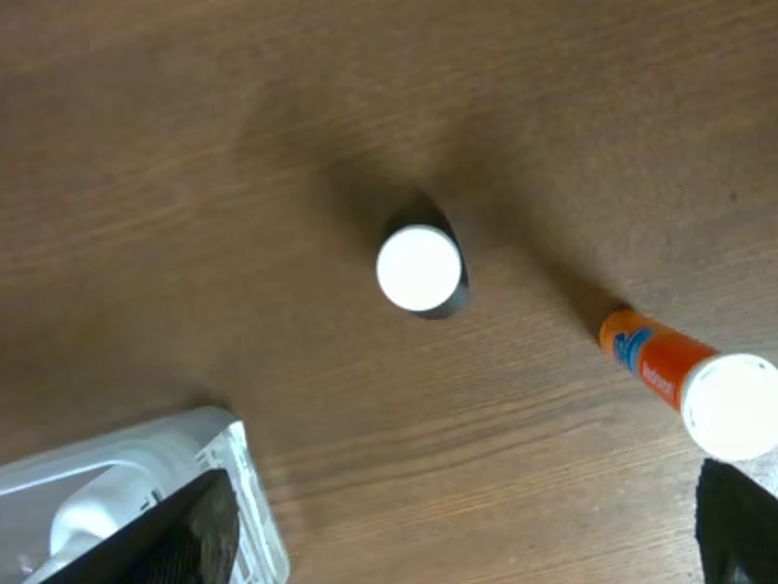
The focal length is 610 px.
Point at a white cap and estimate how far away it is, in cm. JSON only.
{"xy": [737, 397], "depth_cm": 19.3}
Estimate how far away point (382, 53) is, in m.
0.321
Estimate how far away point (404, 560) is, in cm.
34.3
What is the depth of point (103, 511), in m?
0.238
